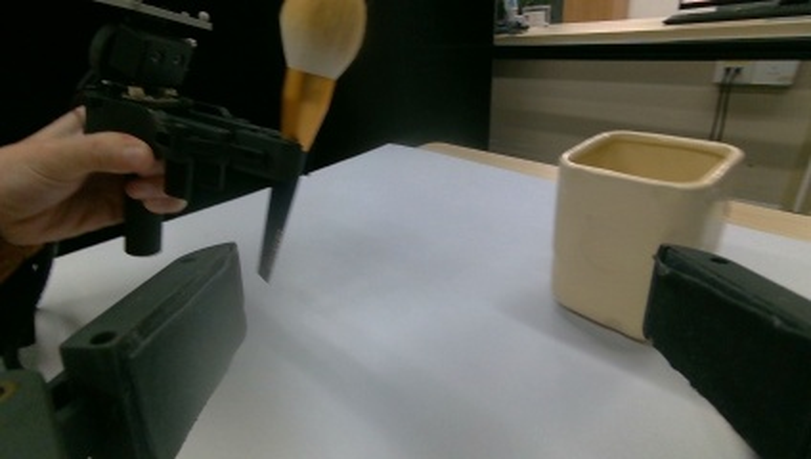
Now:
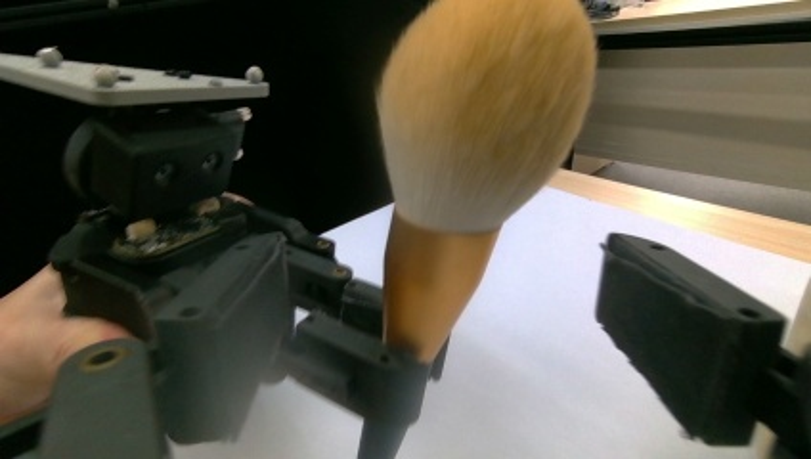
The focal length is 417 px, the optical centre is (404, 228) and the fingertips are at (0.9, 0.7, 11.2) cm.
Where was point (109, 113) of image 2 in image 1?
[126, 20]
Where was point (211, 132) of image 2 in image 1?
[179, 44]
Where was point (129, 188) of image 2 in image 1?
[138, 59]
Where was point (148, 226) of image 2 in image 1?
[140, 90]
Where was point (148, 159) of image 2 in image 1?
[152, 44]
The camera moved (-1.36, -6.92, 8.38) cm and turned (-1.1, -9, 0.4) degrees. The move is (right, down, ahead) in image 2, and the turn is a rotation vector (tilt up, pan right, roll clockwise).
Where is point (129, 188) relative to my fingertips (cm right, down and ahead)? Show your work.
In image 1: (138, 59)
Lens distortion: small
With the camera's turn undone = (138, 59) rotated by (1.1, 9, -0.4) degrees = (220, 65)
Parallax in y = 65 − 188 = -123 px
Pixels from centre = 65 − 228 = -163 px
Depth = (focal length × move down − pixels from centre × move ahead) / parallax = (417 × (-6.92) − (-163) × 8.38) / (-123) = (-2885.64 − (-1365.94)) / (-123) = -1519.7 / (-123) = 12.4 cm
Right of the camera = (x − centre x) × depth / focal length = (129 − 404) × 12.4 / 417 = -8.2 cm
Down from the camera = (y − centre y) × depth / focal length = (188 − 228) × 12.4 / 417 = -1.2 cm
From the fingertips = (right, down, depth) − fingertips = (-8.2, -1.2, 12.4) − (0.9, 0.7, 11.2) = (-9.1, -1.9, 1.2) cm
Between the fingers? no
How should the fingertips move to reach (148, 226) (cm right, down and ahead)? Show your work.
In image 1: (140, 90)
Lens distortion: small
With the camera's turn undone = (140, 90) rotated by (1.1, 9, -0.4) degrees = (222, 94)
Parallax in y = 94 − 226 = -132 px
Pixels from centre = 94 − 228 = -134 px
Depth = (focal length × move down − pixels from centre × move ahead) / parallax = (417 × (-6.92) − (-134) × 8.38) / (-132) = (-2885.64 − (-1122.92)) / (-132) = -1762.72 / (-132) = 13.4 cm
Right of the camera = (x − centre x) × depth / focal length = (148 − 404) × 13.4 / 417 = -8.2 cm
Down from the camera = (y − centre y) × depth / focal length = (226 − 228) × 13.4 / 417 = -0.1 cm
From the fingertips = (right, down, depth) − fingertips = (-8.2, -0.1, 13.4) − (0.9, 0.7, 11.2) = (-9.1, -0.8, 2.2) cm
Between the fingers? no
